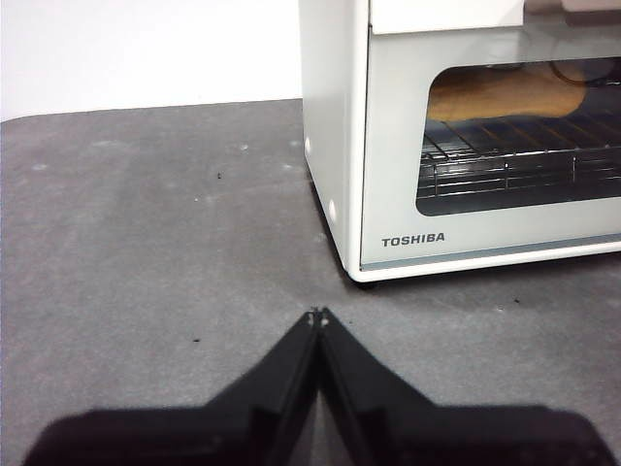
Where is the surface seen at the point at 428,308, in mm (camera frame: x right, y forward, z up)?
(74, 296, -50)

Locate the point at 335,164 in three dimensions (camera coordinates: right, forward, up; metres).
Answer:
(0.011, 0.284, 0.045)

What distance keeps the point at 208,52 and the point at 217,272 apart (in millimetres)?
446

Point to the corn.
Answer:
(509, 94)

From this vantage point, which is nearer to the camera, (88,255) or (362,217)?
(362,217)

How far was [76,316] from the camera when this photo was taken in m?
0.29

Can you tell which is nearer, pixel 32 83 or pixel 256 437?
pixel 256 437

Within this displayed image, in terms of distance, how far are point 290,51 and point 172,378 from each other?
21.61 inches

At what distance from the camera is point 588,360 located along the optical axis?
0.26 meters

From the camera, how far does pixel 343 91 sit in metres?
0.24

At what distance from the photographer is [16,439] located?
0.730 feet

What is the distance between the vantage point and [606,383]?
0.24m

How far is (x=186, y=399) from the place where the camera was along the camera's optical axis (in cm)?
24.0

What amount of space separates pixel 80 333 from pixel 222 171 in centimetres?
24.2

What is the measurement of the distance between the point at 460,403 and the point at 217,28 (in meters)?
0.60

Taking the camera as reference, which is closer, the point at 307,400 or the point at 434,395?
the point at 307,400

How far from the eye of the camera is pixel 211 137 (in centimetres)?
56.7

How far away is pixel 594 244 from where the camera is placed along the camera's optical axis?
298 mm
